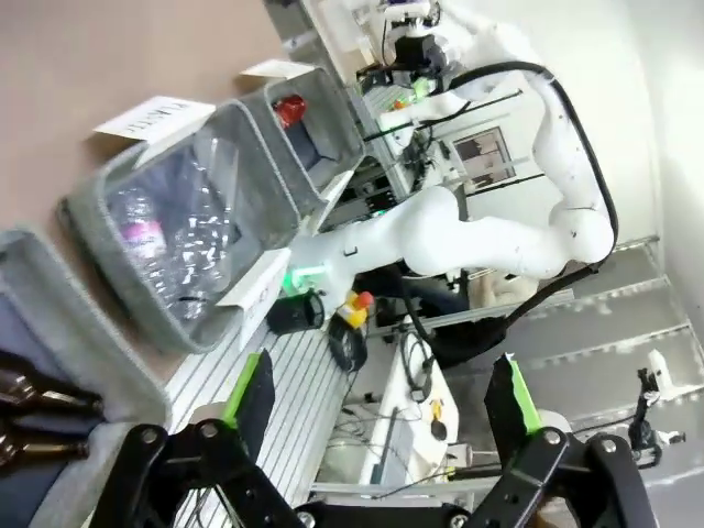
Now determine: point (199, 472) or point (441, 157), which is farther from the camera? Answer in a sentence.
Checking point (199, 472) against point (441, 157), the farther from the camera turns out to be point (441, 157).
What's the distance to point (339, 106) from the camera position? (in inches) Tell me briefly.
The image puts point (339, 106) at a depth of 32.0 in.
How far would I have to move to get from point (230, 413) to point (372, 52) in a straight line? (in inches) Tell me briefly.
The Euclidean distance from point (230, 413) to point (372, 52) measures 85.6 in.
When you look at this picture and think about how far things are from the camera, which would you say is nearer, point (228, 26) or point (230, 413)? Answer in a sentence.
Measured from the camera, the closer of point (228, 26) and point (230, 413) is point (230, 413).
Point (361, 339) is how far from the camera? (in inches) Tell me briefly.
Judging by eye, point (361, 339) is 43.8 in from the camera.
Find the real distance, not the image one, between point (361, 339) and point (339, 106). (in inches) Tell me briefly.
Straight-line distance, point (361, 339) to point (339, 106): 24.7 in.
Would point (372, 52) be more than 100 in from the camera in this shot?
Nope
